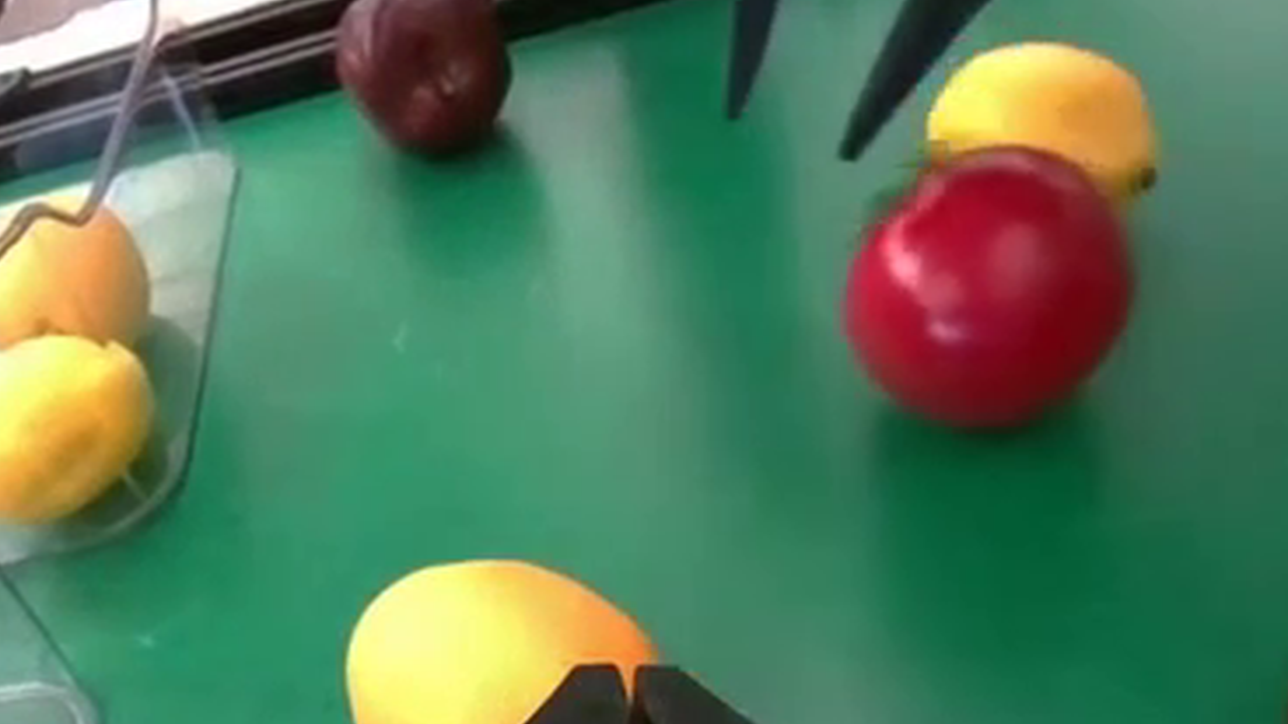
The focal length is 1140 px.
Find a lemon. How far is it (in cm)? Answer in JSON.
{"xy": [1041, 96], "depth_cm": 32.0}
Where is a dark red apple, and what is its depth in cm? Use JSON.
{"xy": [421, 29], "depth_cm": 42.0}
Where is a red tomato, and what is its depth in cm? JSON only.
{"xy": [988, 292], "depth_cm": 25.7}
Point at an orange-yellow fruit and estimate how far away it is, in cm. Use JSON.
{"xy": [481, 627], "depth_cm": 23.4}
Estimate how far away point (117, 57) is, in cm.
56.9
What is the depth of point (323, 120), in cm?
50.4
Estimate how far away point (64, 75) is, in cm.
56.8
